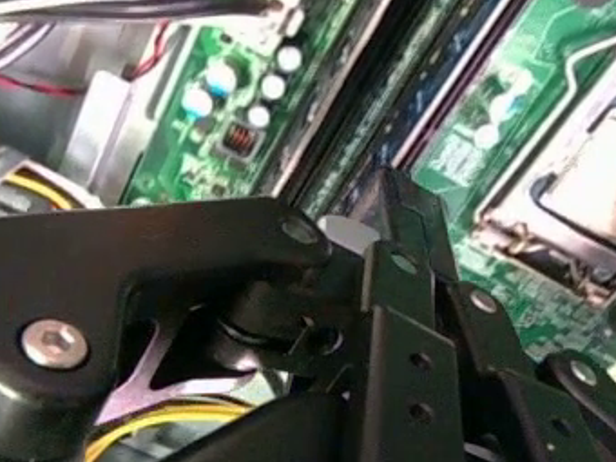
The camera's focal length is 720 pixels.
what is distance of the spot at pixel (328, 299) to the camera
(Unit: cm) 11.6 centimeters
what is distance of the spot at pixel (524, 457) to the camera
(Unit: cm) 8.8 centimeters
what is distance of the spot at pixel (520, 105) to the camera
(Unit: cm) 19.1 centimeters
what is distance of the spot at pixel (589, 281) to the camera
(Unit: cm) 21.3 centimeters
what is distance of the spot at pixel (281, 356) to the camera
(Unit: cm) 11.2 centimeters
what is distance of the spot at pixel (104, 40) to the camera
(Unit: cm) 21.2 centimeters
